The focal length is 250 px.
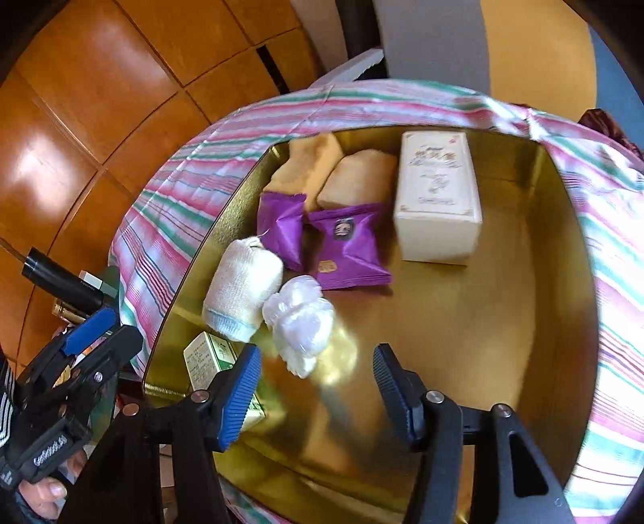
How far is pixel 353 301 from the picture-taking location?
0.582ft

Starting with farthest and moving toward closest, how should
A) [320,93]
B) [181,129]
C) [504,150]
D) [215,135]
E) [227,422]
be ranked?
[181,129]
[215,135]
[320,93]
[504,150]
[227,422]

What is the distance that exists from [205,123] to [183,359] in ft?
2.889

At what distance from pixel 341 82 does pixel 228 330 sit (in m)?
0.672

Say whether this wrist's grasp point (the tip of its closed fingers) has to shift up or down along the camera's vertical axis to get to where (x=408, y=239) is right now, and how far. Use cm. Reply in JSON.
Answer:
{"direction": "up", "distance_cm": 6.3}

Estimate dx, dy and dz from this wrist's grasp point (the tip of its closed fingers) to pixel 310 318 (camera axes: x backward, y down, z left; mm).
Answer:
(-6, -16, 5)

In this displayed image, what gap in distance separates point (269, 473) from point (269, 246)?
0.533 feet

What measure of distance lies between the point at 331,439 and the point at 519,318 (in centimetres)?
14.8

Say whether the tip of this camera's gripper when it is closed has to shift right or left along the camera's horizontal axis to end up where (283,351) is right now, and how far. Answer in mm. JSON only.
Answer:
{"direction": "left", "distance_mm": 21}

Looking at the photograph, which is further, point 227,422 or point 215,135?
point 215,135

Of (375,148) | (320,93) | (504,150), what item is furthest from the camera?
(320,93)

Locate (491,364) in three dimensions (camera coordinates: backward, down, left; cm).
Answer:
(-12.0, 5.2, -10.9)

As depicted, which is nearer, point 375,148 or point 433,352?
point 433,352

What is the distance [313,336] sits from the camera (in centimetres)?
13.1

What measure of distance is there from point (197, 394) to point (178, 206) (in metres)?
0.399

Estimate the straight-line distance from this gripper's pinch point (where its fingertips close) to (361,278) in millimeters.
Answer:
60

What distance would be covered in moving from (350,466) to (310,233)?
179mm

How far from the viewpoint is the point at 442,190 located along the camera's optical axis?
0.131 m

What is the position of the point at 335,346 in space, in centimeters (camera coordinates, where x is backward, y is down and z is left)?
(-16.7, 4.5, -1.3)

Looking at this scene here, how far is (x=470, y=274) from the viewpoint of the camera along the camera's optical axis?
151 mm

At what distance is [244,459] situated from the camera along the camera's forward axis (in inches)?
4.95

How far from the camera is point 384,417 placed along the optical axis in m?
0.133

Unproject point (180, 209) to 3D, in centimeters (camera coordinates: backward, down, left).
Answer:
(-36.7, -12.3, 23.5)

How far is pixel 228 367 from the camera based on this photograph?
0.525ft

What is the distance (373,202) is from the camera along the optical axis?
16.8cm

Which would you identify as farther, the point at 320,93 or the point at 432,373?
the point at 320,93

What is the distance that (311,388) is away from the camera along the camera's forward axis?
158 millimetres
